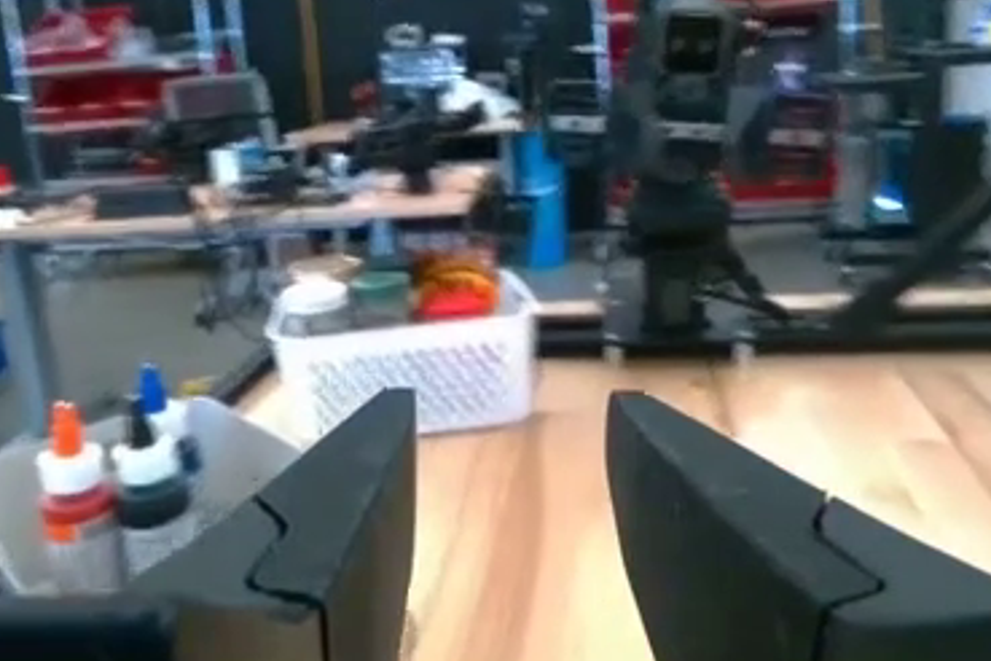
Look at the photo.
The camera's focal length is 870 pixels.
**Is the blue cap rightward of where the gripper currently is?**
No

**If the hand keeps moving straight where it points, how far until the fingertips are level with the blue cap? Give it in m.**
About 0.31 m

